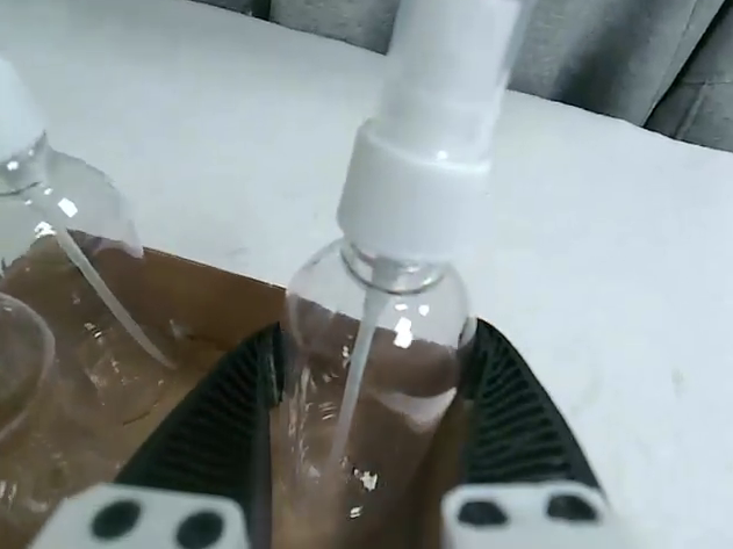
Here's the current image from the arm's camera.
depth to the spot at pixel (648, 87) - 36.4 cm.
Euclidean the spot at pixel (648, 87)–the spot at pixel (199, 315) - 34.0 cm.
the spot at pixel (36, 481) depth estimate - 17.6 cm.
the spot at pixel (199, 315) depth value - 20.0 cm.
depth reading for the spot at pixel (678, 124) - 39.3 cm.
